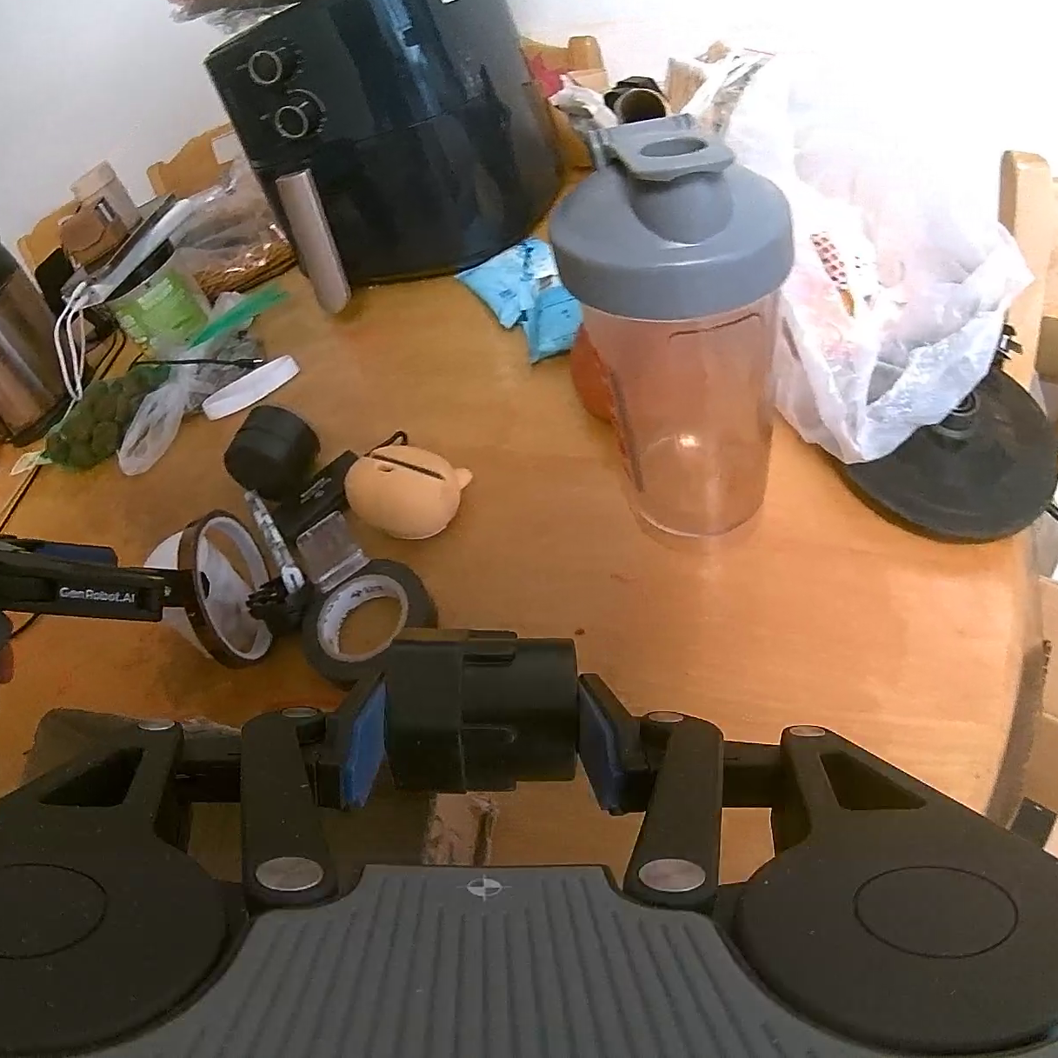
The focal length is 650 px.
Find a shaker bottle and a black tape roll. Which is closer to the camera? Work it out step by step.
Shaker bottle: at (672, 243), depth ~ 18.6 cm
Black tape roll: at (382, 577), depth ~ 35.0 cm
Depths: 18.6 < 35.0
Answer: shaker bottle
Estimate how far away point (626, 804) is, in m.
0.094
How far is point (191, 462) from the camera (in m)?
0.511
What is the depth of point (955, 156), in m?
0.270
